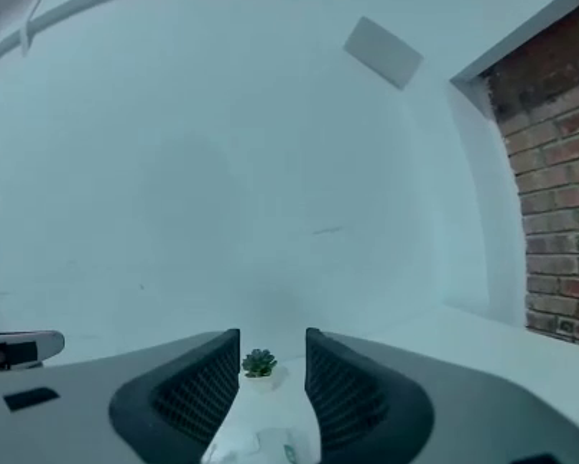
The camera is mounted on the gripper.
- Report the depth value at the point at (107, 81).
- 0.421 meters
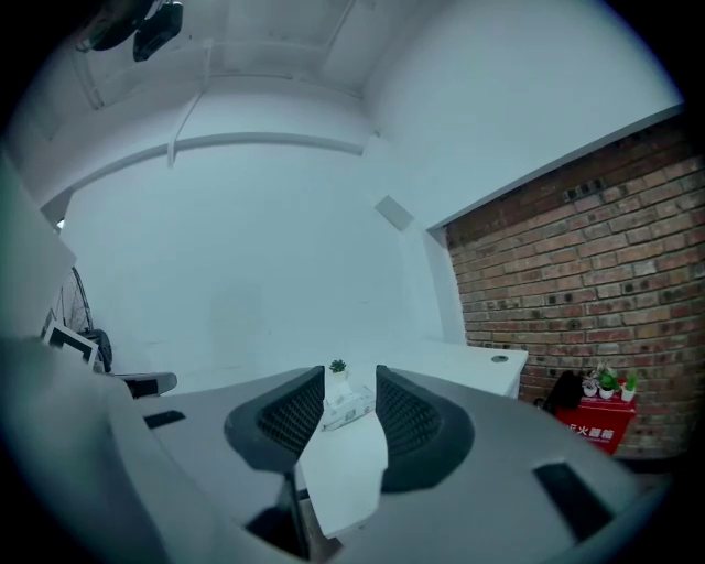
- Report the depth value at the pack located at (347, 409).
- 0.379 meters
